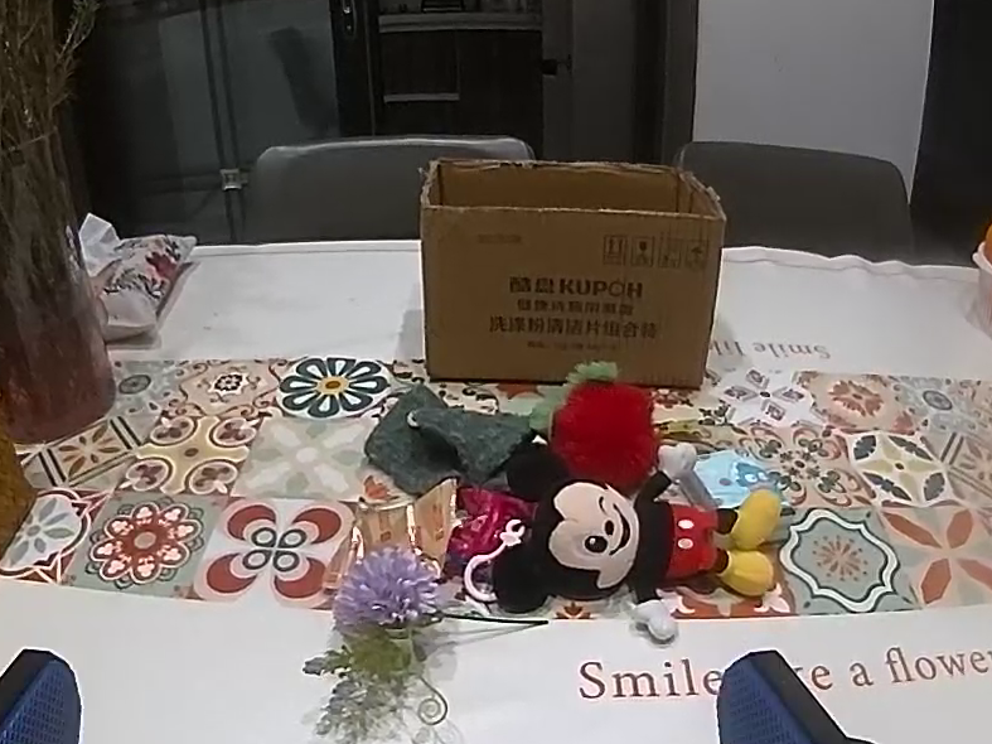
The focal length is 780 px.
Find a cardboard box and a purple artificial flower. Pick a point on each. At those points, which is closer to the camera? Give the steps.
Cardboard box: pixel (550, 265), depth ≈ 57.4 cm
Purple artificial flower: pixel (390, 590), depth ≈ 38.2 cm
Depths: 38.2 < 57.4
Closer: purple artificial flower
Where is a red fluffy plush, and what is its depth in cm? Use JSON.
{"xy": [606, 436], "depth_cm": 49.6}
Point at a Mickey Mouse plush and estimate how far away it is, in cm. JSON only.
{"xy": [593, 539], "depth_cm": 41.8}
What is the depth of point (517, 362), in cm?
62.6
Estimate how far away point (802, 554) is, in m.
0.453
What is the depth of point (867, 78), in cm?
139.2
